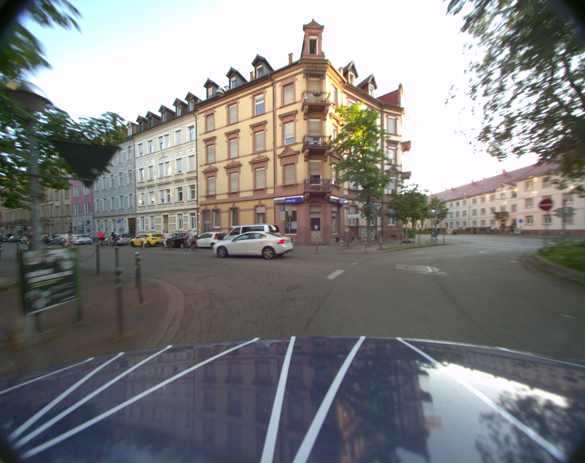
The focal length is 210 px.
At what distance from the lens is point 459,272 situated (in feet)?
24.9

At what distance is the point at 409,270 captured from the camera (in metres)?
8.19

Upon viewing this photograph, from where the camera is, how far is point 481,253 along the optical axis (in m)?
13.0

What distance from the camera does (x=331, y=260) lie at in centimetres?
1090

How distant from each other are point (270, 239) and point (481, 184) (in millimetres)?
71738

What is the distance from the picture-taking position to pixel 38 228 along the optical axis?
1969 inches

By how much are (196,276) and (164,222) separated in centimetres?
2457

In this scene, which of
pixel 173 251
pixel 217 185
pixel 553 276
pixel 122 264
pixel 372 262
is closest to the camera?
pixel 553 276

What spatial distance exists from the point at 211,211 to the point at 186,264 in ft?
47.5

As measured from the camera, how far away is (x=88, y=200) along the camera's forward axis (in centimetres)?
3678

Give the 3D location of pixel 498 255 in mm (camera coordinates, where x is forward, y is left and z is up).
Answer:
(12237, -12201, -1291)

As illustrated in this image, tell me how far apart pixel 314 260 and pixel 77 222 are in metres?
51.6

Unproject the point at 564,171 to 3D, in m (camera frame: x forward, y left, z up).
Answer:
(10.26, -13.52, 3.08)

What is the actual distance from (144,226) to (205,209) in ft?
41.4

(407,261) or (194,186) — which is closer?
(407,261)

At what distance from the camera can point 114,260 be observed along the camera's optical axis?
619cm

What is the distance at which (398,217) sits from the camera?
20.2m

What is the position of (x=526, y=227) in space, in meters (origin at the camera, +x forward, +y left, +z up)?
(36.22, -41.10, 1.05)

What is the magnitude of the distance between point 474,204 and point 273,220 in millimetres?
62271

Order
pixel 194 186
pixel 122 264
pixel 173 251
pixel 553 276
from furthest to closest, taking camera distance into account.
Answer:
pixel 194 186, pixel 173 251, pixel 122 264, pixel 553 276

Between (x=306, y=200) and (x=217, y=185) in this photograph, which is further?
(x=217, y=185)

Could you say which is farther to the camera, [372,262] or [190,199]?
[190,199]

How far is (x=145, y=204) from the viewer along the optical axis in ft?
95.3
